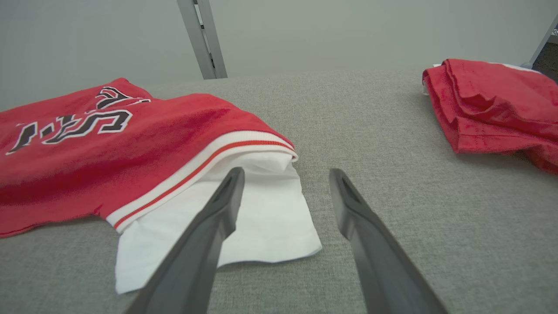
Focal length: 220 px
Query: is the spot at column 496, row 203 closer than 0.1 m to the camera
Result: no
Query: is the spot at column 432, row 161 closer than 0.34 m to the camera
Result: yes
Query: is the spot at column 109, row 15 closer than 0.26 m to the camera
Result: no
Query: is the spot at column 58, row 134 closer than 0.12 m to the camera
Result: no
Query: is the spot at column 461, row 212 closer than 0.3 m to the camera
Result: yes
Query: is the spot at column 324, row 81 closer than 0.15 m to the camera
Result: no
